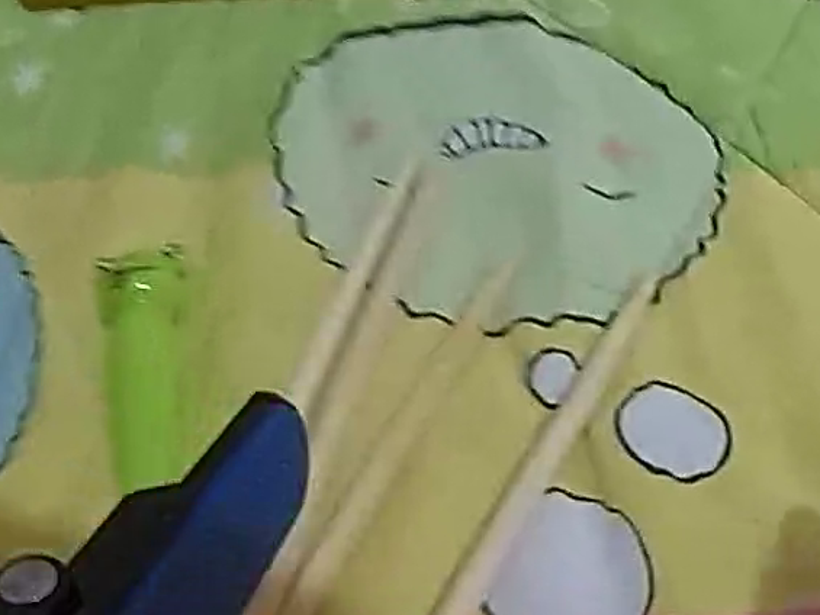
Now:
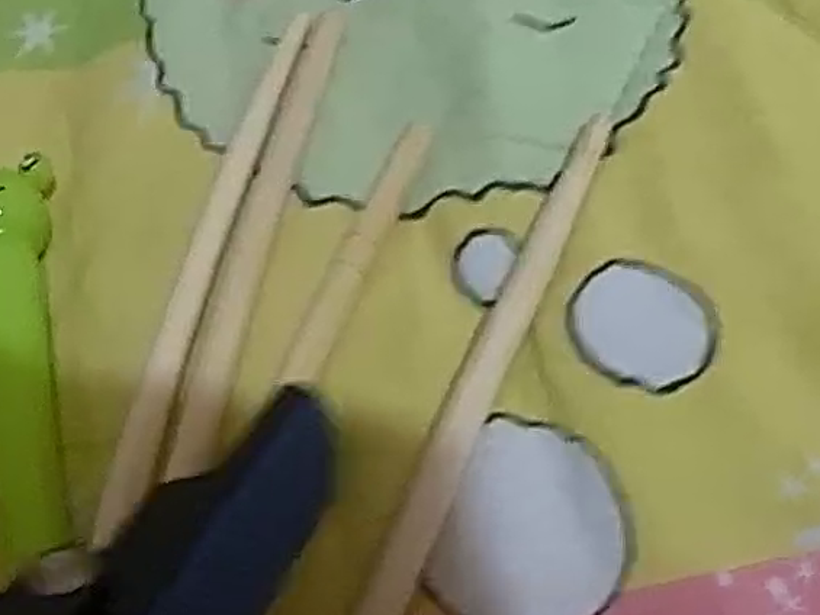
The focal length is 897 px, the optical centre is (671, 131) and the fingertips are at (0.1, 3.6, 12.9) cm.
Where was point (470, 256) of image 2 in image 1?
[541, 368]
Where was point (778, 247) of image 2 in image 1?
[786, 383]
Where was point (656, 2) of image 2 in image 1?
[701, 184]
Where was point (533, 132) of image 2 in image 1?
[596, 278]
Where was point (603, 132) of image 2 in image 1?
[652, 283]
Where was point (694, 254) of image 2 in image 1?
[718, 382]
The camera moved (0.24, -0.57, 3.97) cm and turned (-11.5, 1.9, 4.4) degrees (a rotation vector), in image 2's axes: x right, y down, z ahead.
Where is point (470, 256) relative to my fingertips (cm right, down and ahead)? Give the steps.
Match in image 1: (541, 368)
Lens distortion: too large to triangulate
Estimated depth ≈ 13.8 cm
Right of the camera = (x − centre x) × depth ÷ focal length = (470 − 671) × 13.8 ÷ 897 = -3.1 cm
Down from the camera = (y − centre y) × depth ÷ focal length = (256 − 131) × 13.8 ÷ 897 = 1.9 cm
From the fingertips = (right, down, depth) − fingertips = (-3.1, 1.9, 13.8) − (0.1, 3.6, 12.9) = (-3.2, -1.7, 0.9) cm
Is that point where the fingertips would close? maybe
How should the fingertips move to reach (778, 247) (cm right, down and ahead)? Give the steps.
Match in image 1: (786, 383)
Lens distortion: too large to triangulate
Estimated depth ≈ 14.4 cm
Right of the camera = (x − centre x) × depth ÷ focal length = (778 − 671) × 14.4 ÷ 897 = 1.7 cm
Down from the camera = (y − centre y) × depth ÷ focal length = (247 − 131) × 14.4 ÷ 897 = 1.9 cm
From the fingertips = (right, down, depth) − fingertips = (1.7, 1.9, 14.4) − (0.1, 3.6, 12.9) = (1.6, -1.7, 1.5) cm
Is that point where the fingertips would close? no
